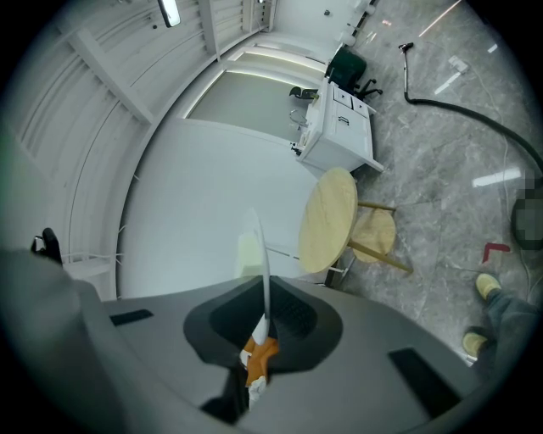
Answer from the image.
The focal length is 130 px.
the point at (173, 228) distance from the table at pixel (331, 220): 1.48 m
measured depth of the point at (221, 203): 1.26 m
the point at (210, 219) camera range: 1.24 m
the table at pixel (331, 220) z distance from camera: 0.55 m
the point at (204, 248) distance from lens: 1.21 m
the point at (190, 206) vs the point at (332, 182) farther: The point at (190, 206)
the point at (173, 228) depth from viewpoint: 1.19 m
